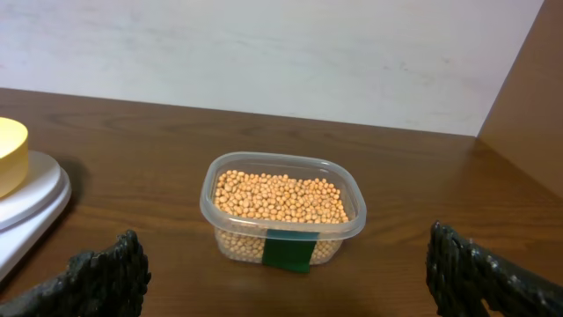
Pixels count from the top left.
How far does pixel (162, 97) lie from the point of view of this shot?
58.4 centimetres from the camera.
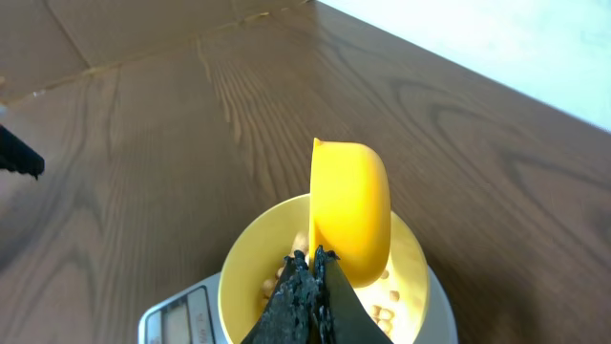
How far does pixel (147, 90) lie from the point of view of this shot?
61.5 centimetres from the camera.
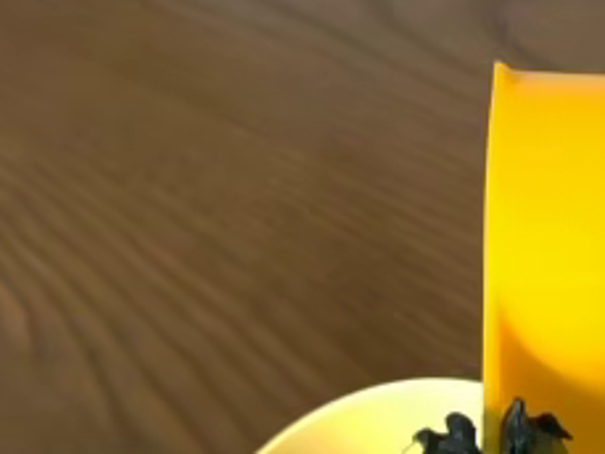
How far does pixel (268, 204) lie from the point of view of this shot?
39.3 centimetres from the camera.
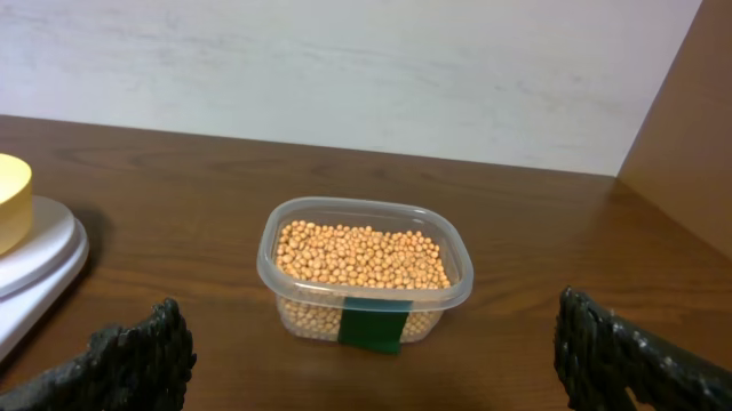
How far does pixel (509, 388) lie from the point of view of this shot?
27.8 centimetres from the camera.
